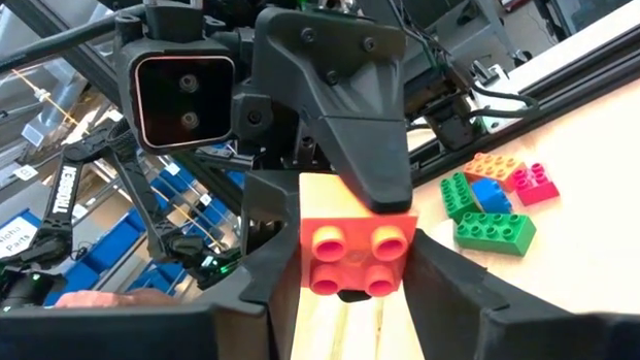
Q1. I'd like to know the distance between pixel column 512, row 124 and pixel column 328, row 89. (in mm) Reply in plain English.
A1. approx 370 mm

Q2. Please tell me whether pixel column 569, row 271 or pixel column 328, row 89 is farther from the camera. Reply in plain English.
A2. pixel column 569, row 271

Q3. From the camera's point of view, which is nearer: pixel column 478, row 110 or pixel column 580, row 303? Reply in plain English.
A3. It looks like pixel column 580, row 303 is nearer.

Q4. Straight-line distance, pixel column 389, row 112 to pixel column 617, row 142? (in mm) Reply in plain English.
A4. It's about 319 mm.

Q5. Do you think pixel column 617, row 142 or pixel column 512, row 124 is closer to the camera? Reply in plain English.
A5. Pixel column 617, row 142, by the look of it.

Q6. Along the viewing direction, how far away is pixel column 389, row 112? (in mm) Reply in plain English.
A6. It's about 111 mm away.

